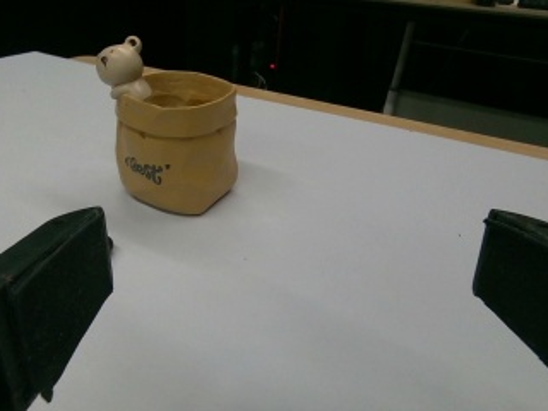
In this shot, the vertical image direction of the tan pot at (177, 127) with respect to the small bear is down.
to get centred horizontally in the frame, the small bear needs to go right.
